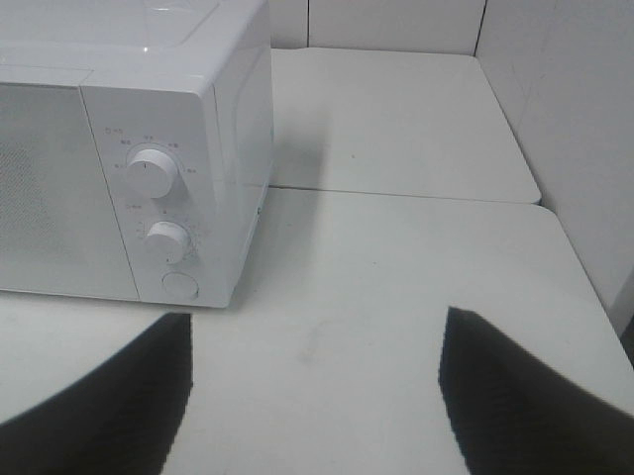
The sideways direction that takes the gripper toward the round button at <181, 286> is left.
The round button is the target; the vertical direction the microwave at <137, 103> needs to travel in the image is down.
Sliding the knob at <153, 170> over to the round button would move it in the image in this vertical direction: down.
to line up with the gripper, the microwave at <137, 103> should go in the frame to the right.
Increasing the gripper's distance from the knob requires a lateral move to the right.
